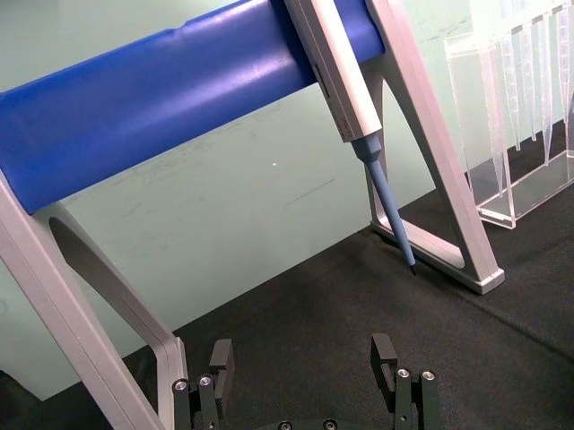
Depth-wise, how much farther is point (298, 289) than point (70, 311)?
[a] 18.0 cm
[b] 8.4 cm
[a]
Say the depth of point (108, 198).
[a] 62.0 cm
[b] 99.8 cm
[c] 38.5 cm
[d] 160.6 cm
[a]
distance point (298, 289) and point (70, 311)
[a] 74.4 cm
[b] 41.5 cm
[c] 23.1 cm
[c]
